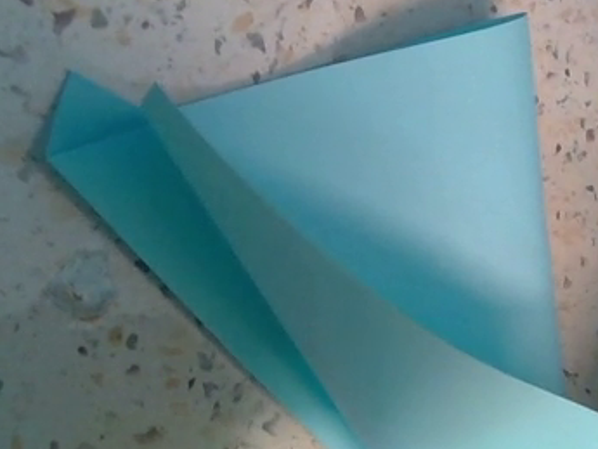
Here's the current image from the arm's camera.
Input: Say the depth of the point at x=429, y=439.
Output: about 10.1 centimeters
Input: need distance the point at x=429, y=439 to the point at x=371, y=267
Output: about 2.9 centimeters
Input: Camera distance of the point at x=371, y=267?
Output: about 11.1 centimeters
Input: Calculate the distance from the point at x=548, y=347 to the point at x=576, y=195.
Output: about 3.4 centimeters
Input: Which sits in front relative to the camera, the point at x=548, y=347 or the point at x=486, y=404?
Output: the point at x=486, y=404
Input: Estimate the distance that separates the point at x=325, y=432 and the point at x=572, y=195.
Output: about 7.6 centimeters
